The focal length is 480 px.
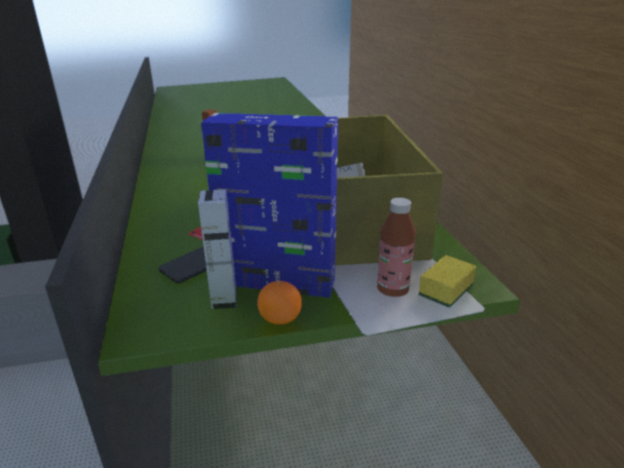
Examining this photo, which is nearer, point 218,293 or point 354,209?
point 218,293

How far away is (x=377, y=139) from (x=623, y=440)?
0.850 metres

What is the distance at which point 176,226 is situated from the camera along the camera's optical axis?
103.9cm

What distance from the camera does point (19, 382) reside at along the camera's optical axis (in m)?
1.642

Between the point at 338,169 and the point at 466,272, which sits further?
the point at 338,169

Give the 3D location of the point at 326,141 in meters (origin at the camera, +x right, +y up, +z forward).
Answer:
(0.019, 0.129, 0.681)

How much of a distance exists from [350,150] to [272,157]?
512 mm

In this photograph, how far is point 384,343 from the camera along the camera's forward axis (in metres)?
1.841

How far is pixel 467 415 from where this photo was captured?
1.552 metres

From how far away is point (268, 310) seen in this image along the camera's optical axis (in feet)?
2.352

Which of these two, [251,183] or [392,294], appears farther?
[392,294]

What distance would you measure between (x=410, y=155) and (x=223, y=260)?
45.4 centimetres

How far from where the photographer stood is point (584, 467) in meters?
1.230

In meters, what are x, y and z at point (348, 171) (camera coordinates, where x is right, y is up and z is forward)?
(0.072, 0.127, 0.982)

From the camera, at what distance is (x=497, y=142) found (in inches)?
55.48

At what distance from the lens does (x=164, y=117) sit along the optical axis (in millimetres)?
1851

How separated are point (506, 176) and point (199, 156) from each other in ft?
2.892
